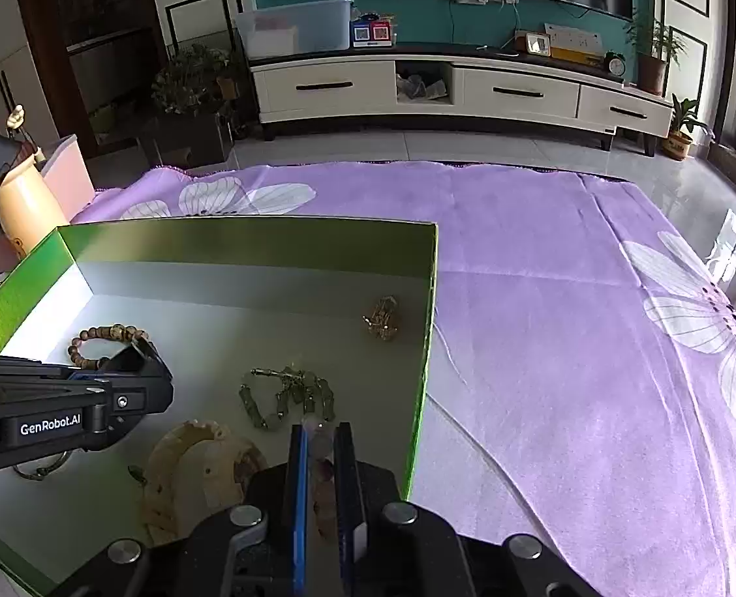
Distance of the purple cloth at 590,366 from the lens? Tell me briefly.
Estimated at 21.7 centimetres.
Need depth of point 166,143 from the camera. Answer in a sentence.
The camera is 150.4 centimetres from point 166,143.
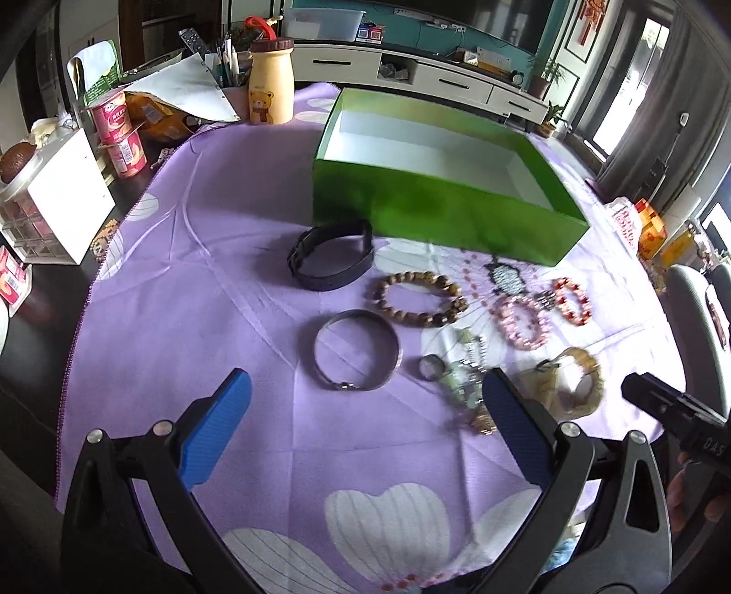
Distance of the open green box at 439,200 from the lens? Tell me briefly.
Estimated at 21.4 centimetres.
Need depth of the black watch at 330,255 from the camera. Answer in a sentence.
The camera is 23.3 centimetres from the black watch at 330,255.
